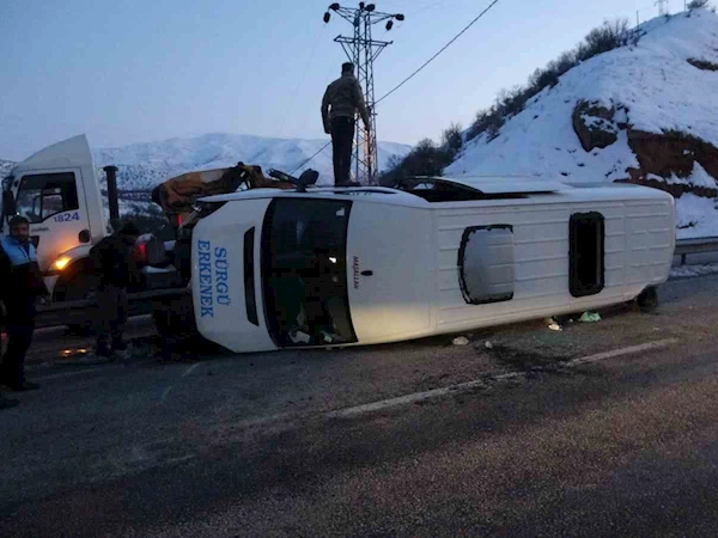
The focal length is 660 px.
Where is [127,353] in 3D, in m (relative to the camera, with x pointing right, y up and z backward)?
(-2.55, -0.93, -7.47)

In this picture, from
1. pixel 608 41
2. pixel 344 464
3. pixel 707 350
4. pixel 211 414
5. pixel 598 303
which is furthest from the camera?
pixel 608 41

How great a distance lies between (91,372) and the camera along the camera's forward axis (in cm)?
671

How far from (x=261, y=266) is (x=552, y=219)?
3155mm

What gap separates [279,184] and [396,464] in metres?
6.68

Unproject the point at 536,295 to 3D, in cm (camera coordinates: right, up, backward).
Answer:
(191, -29, -706)

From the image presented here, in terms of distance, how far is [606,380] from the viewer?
5433 millimetres

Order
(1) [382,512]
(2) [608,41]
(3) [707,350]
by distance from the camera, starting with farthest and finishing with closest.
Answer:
(2) [608,41] > (3) [707,350] > (1) [382,512]

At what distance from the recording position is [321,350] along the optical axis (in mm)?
6922

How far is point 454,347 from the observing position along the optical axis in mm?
6800

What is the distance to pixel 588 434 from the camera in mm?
4298

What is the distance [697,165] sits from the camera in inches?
951

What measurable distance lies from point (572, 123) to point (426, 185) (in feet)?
66.1

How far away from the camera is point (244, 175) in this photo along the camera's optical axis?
9994 millimetres

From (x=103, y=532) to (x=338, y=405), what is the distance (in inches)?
81.3

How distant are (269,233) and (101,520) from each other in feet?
12.5

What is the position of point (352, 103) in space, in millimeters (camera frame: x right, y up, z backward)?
(-114, 3007, -12051)

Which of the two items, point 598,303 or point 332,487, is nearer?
point 332,487

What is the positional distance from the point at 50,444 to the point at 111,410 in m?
0.67

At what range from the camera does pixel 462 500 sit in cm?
349

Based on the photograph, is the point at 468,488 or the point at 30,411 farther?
the point at 30,411

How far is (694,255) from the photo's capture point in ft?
52.5

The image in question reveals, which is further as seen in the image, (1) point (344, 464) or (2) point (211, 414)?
(2) point (211, 414)
